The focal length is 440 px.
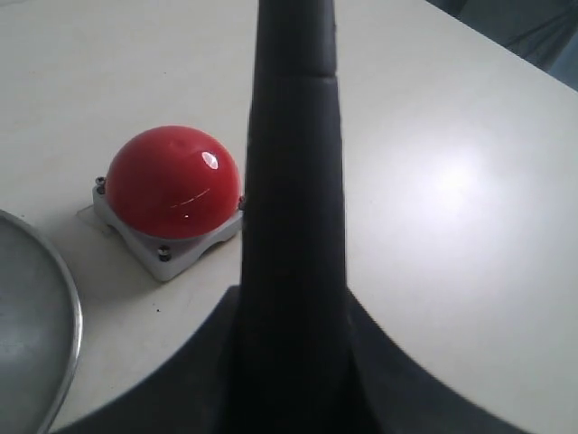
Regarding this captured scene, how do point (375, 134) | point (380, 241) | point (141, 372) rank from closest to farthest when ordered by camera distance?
point (141, 372), point (380, 241), point (375, 134)

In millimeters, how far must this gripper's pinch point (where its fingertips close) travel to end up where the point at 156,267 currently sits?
200

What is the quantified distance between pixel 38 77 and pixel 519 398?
1.560 ft

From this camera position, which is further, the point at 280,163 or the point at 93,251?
the point at 93,251

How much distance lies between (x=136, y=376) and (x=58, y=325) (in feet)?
0.18

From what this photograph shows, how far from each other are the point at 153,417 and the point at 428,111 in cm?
55.1

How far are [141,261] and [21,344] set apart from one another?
8.4 cm

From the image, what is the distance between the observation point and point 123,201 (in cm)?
28.6

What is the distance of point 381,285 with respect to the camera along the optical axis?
36.2cm

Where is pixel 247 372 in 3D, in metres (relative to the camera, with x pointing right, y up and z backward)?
(-0.007, -0.030, -0.076)

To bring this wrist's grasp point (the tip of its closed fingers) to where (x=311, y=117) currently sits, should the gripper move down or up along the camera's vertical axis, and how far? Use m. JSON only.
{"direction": "up", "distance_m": 0.047}

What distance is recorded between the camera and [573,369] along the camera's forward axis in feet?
1.19

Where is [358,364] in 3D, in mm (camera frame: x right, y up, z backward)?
(12, -28, -76)

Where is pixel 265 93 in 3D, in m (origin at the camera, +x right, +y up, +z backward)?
(-0.004, 0.020, -0.085)

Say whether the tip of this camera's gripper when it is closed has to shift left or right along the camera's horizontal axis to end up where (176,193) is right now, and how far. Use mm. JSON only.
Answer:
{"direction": "left", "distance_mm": 72}

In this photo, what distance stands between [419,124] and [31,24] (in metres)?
0.43

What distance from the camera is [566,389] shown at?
1.144 feet

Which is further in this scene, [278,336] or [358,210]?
[358,210]

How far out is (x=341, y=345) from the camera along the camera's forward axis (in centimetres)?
8.3

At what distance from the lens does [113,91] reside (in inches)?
16.50

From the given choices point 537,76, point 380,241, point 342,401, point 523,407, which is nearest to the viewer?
point 342,401

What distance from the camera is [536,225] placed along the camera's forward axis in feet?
1.54

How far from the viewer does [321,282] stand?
78 millimetres

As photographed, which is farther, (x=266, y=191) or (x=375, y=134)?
(x=375, y=134)

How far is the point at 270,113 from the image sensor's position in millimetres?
83

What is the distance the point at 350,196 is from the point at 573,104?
48.5cm

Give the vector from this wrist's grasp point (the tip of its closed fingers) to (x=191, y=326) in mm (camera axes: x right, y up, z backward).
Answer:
(-65, -54, -176)
